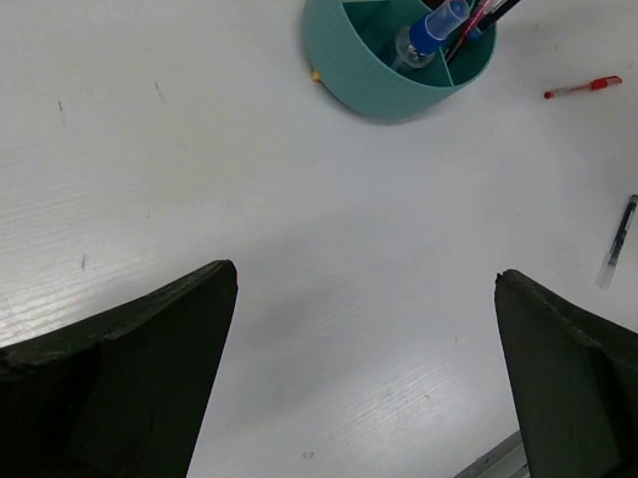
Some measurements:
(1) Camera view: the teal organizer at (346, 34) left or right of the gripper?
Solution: left
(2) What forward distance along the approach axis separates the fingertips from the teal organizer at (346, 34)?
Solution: approximately 9 in
